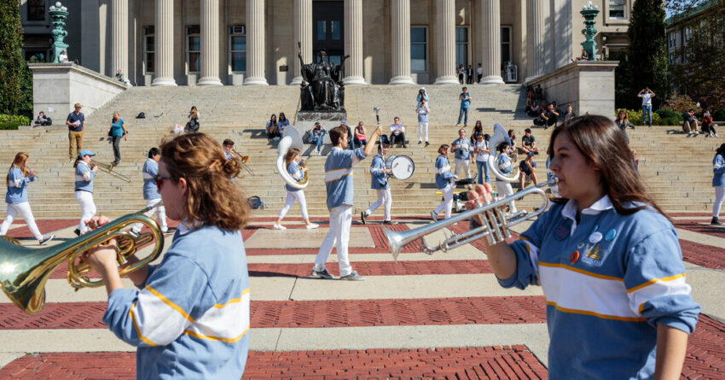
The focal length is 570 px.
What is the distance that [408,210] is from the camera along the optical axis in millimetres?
16844

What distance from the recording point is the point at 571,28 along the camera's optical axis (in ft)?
134

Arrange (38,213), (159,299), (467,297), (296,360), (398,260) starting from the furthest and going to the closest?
1. (38,213)
2. (398,260)
3. (467,297)
4. (296,360)
5. (159,299)

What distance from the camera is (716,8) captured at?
38.6 metres

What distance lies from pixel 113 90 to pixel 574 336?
3545 cm

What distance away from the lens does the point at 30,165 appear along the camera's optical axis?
2028cm

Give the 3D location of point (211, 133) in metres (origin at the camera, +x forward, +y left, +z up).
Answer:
(24.00, 6.39, 2.39)

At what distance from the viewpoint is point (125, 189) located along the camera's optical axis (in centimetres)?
1830

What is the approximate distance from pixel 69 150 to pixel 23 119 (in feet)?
45.8

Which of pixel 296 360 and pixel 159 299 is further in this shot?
pixel 296 360

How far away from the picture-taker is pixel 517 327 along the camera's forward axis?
17.8 ft

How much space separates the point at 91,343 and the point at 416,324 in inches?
118

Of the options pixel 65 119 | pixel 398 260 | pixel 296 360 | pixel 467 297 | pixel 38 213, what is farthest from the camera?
pixel 65 119

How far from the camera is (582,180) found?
7.43 ft

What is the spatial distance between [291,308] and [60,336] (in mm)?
2235

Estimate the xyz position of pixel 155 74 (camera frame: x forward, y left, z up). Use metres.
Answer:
(38.16, 13.95, 7.76)

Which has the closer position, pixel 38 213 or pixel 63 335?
pixel 63 335

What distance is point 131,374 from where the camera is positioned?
4.34m

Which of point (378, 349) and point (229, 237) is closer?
point (229, 237)

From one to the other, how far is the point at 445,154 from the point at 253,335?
9965mm

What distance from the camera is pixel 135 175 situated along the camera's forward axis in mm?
19500

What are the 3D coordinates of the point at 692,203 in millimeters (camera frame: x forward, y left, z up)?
(17766, -10350, -428)

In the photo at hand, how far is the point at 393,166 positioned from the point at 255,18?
2522 cm
